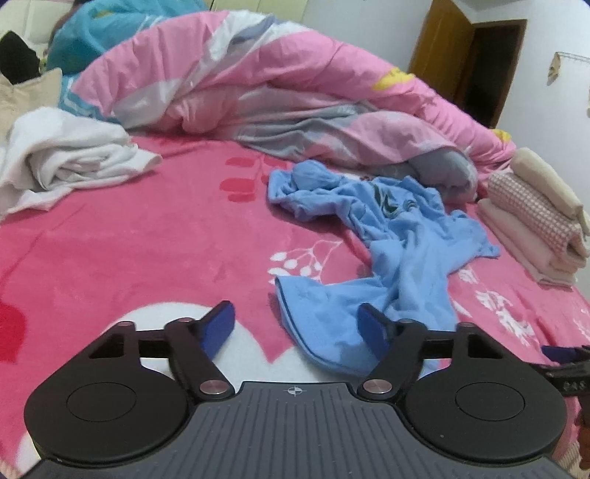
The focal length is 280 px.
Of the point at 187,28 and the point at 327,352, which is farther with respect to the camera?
the point at 187,28

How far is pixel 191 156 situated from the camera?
0.388m

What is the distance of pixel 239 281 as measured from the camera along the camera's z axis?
0.196m

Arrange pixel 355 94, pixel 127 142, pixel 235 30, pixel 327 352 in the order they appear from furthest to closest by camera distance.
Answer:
pixel 355 94 > pixel 235 30 > pixel 127 142 > pixel 327 352

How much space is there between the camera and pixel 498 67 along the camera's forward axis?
4.982ft

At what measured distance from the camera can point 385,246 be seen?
24.0 cm

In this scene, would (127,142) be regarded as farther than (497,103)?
No

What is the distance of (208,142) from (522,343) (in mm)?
531

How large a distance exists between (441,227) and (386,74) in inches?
13.83

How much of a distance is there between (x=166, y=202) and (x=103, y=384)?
235mm

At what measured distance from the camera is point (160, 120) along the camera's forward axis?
1.285ft

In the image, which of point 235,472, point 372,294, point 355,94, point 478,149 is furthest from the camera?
point 478,149

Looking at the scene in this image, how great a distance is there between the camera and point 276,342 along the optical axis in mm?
159

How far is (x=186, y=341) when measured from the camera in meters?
0.082

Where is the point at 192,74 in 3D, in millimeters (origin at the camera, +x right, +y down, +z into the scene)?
(-164, -267, 358)

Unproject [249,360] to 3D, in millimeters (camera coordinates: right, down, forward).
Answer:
(-26, 66, 143)

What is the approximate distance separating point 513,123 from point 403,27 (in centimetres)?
131.7

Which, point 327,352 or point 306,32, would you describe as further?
point 306,32

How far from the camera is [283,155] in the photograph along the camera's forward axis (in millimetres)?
481

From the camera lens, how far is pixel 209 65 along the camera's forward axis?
0.358 metres

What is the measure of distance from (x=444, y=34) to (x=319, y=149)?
2.377 metres

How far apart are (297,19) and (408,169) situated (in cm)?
183.8

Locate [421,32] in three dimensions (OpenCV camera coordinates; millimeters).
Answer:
(1091, -1827, 1682)
